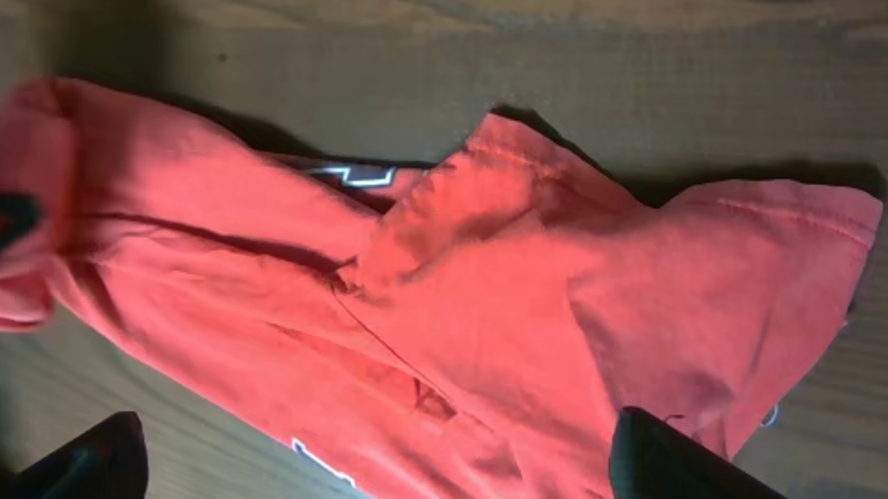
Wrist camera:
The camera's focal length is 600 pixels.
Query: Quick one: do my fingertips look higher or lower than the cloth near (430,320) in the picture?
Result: lower
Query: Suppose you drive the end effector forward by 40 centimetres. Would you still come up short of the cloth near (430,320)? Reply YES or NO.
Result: NO
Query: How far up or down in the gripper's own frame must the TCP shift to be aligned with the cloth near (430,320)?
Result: down by 8.0 centimetres
